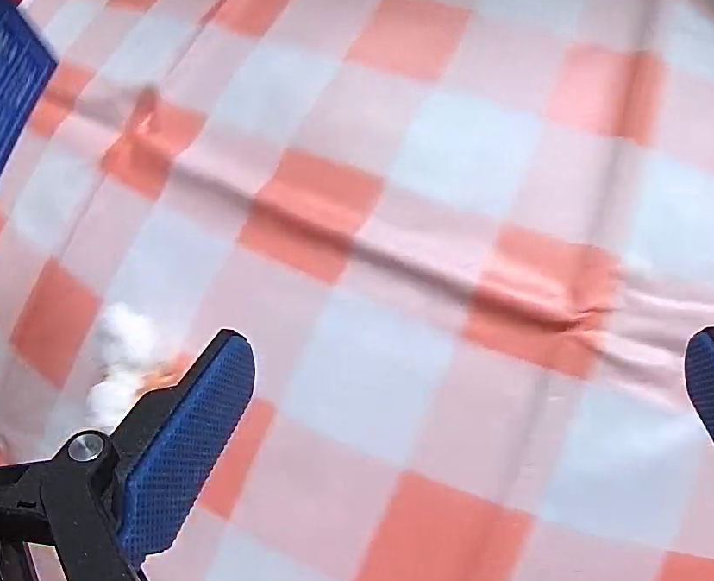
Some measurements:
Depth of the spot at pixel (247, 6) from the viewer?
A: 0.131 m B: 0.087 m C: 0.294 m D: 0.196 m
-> C
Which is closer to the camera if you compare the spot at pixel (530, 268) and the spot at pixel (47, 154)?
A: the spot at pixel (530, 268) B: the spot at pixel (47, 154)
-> A
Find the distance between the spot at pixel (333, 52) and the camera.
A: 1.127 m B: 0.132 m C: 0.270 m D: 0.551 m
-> C
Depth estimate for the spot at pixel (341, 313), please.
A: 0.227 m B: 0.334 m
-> A
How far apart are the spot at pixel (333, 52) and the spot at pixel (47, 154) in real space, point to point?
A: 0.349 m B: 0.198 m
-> B
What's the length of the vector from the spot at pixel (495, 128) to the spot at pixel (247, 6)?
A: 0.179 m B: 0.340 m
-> A
